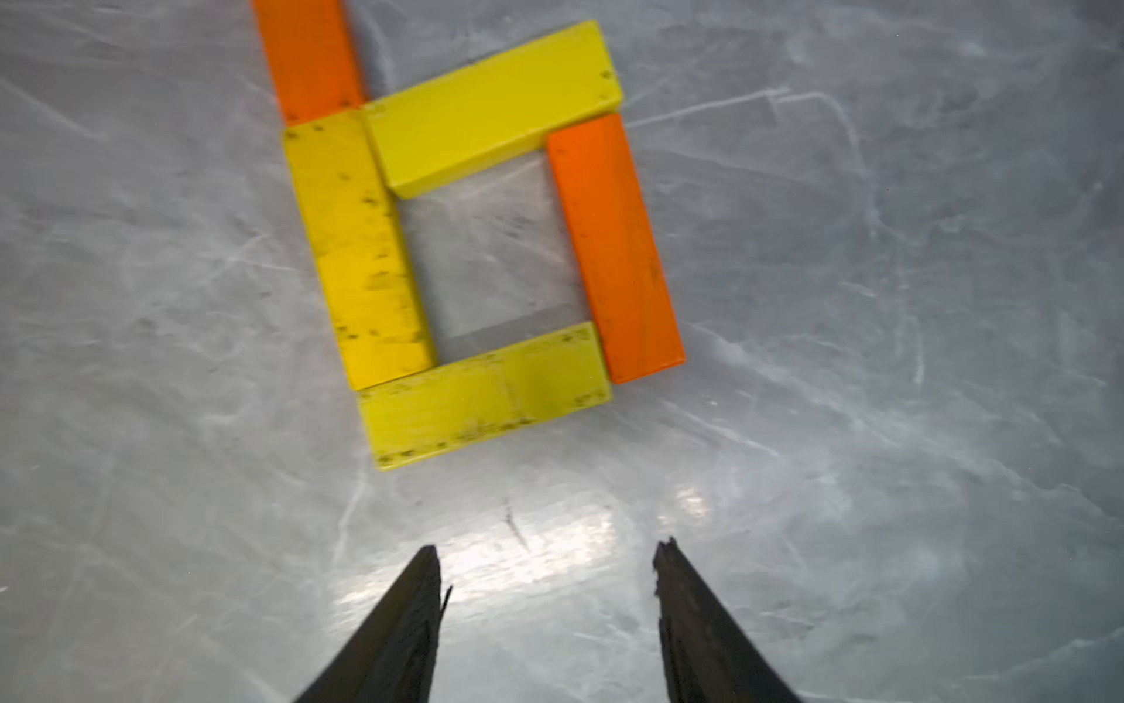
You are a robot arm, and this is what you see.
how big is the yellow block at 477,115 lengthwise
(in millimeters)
89 mm

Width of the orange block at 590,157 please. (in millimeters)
29 mm

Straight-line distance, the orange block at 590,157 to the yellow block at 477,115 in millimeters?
43 mm

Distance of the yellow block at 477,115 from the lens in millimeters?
142 mm

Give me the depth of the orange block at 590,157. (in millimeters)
144 mm

